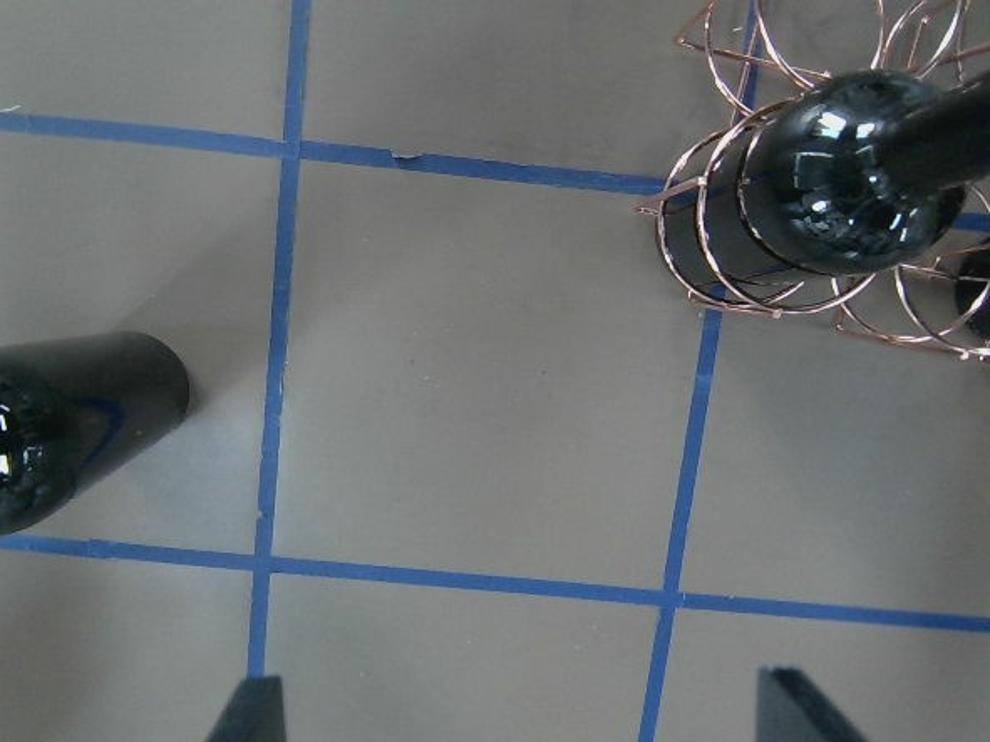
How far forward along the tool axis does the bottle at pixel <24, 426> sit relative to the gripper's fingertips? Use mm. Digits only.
128
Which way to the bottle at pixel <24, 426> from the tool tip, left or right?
left
